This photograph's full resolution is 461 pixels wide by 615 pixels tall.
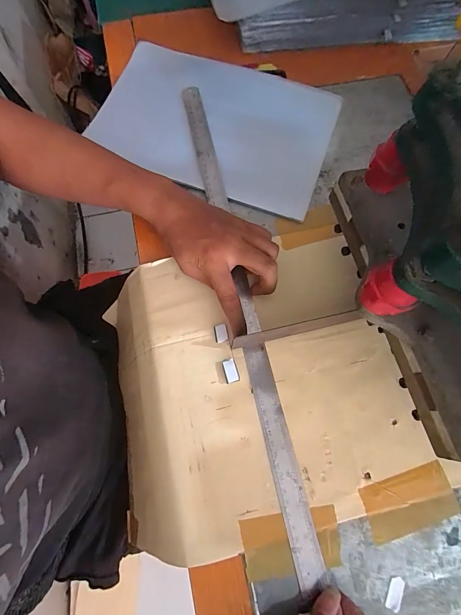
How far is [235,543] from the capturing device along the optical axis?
0.865 ft

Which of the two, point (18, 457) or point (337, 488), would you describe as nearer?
point (18, 457)

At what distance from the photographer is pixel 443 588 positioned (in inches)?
10.22

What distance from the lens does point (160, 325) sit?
12.94 inches

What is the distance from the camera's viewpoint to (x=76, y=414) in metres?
0.288

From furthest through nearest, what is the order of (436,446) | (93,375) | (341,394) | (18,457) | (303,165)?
(303,165), (93,375), (341,394), (436,446), (18,457)

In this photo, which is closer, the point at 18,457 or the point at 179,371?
the point at 18,457

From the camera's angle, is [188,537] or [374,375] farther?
[374,375]

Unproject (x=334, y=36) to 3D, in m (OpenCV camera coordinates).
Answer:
(0.167, -0.434, 0.470)

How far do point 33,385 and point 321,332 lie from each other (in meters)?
0.280

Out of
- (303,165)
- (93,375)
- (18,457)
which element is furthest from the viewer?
(303,165)

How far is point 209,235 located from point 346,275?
6.79 inches

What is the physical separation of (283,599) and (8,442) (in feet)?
0.853

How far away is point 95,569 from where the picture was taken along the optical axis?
374 millimetres

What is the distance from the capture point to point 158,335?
0.325 metres

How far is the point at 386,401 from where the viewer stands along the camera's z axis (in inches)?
12.07

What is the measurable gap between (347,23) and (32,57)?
4.977 ft

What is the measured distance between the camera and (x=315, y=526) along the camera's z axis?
0.887 feet

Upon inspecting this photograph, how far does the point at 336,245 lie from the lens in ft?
1.196

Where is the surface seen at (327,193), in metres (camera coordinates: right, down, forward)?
(0.131, -0.153, 0.394)

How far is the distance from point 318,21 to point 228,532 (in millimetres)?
675

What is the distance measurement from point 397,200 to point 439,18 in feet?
1.474

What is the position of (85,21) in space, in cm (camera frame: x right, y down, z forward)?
(-90.9, -179.1, 183.8)
